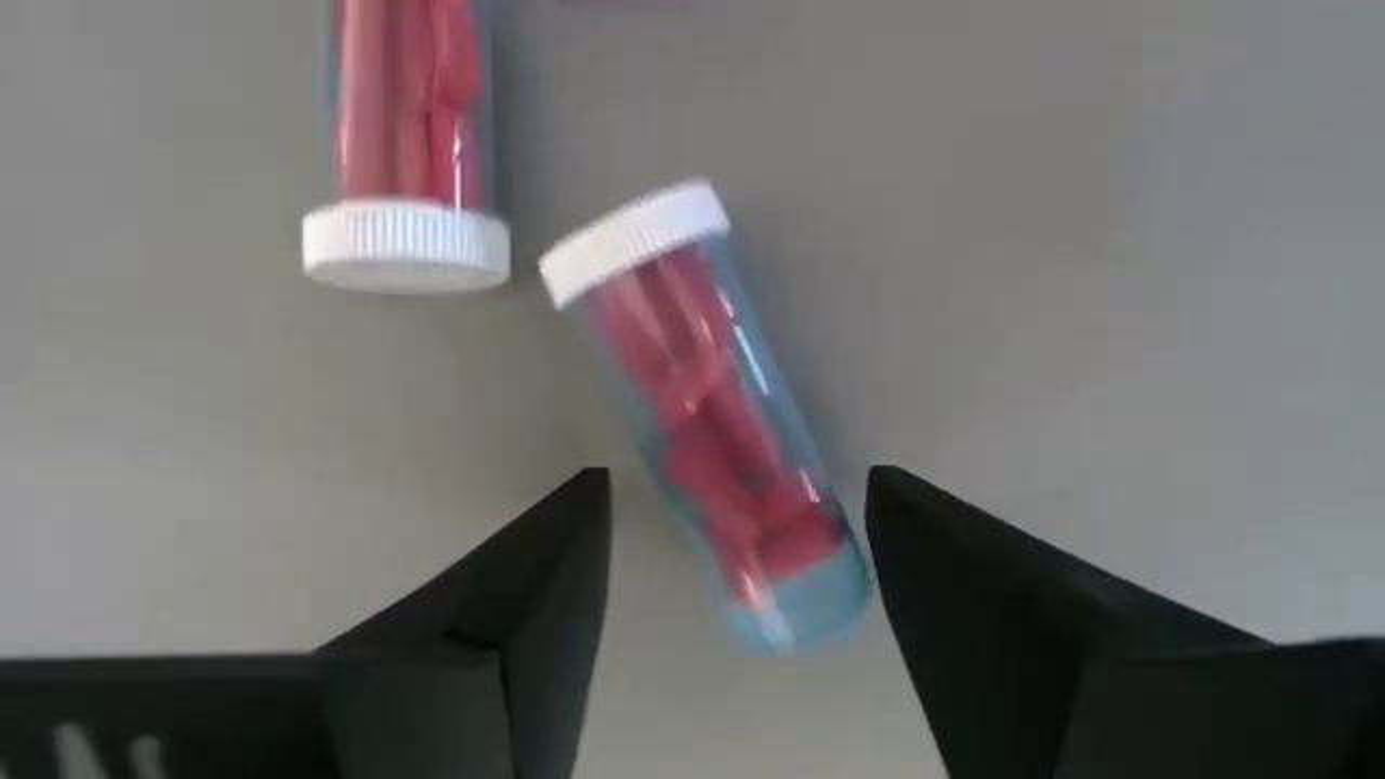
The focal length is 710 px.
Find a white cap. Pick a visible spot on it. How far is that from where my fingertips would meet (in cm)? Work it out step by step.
Where the fingertips would meet: at (757, 505), depth: about 10.9 cm
White cap: at (665, 219), depth: about 8.9 cm
Ahead = object depth - fingertip depth = 8.9 - 10.9 = -2.0 cm
Right of the fingertips: about -1.4 cm
Down from the fingertips: about -3.9 cm
Straight-line distance = sqrt(ahead^2 + right^2 + down^2) = sqrt((-2.0)^2 + (-1.4)^2 + (-3.9)^2) = 4.6 cm
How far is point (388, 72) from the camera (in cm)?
9.7
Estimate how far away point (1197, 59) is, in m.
0.12
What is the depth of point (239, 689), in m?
0.04
